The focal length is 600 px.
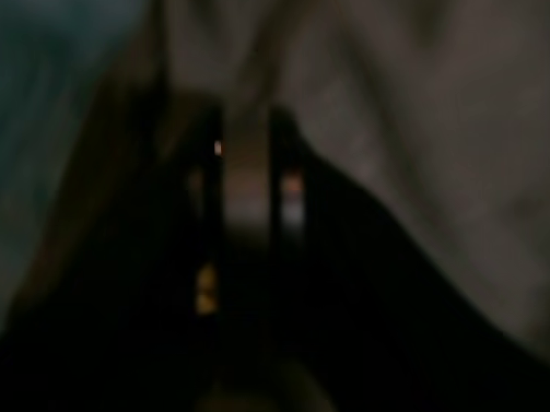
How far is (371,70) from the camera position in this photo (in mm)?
187

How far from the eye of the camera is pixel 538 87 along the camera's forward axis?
0.529 ft

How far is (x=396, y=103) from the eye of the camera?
0.18 metres

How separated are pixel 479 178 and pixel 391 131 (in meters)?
0.03

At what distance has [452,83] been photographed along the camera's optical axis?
0.17 m

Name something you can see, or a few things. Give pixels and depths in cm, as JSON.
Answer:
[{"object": "T-shirt", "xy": [542, 165], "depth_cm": 16.0}]

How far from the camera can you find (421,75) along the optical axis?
0.18 meters

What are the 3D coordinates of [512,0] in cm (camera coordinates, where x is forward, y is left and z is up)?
(16.7, -6.7, 5.8)

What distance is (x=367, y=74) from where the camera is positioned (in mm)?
187

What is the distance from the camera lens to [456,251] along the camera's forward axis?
0.553 feet

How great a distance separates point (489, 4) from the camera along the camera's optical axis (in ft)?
0.56

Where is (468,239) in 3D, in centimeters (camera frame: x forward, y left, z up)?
(16.7, -5.3, -0.9)
